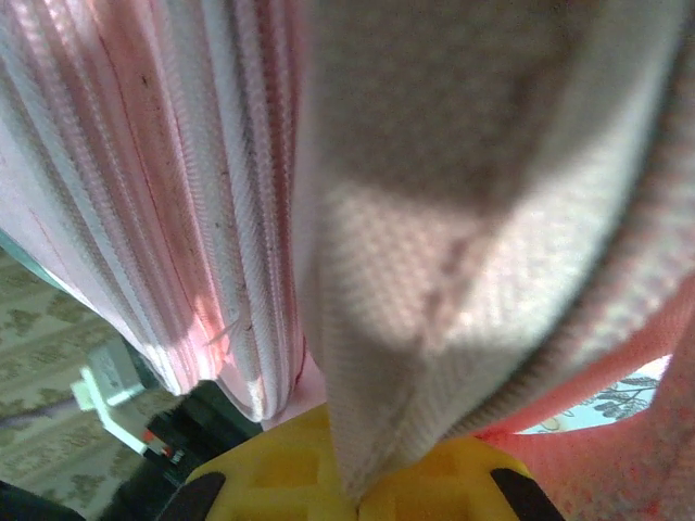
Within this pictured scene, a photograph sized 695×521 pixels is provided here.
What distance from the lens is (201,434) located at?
0.257 m

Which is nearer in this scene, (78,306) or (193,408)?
(193,408)

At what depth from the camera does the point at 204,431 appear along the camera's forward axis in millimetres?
260

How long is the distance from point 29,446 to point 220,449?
54.9 centimetres

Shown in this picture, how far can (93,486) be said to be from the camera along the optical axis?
2.039 feet

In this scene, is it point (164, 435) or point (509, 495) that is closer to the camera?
point (509, 495)

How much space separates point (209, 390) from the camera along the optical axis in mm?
266

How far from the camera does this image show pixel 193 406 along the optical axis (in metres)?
0.265

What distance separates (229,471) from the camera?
0.063 metres

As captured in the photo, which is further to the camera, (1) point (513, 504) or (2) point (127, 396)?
(2) point (127, 396)

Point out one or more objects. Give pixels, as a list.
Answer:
- bag (456,217)

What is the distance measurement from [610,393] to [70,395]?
755mm

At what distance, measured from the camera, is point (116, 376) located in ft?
0.866

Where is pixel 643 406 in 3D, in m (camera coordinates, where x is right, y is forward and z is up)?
(0.104, 0.149, -0.052)

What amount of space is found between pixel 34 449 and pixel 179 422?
54.4 centimetres

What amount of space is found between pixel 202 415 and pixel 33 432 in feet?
1.790

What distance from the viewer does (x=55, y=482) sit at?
608mm

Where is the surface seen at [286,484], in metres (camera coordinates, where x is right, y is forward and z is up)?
(-0.009, 0.061, -0.032)
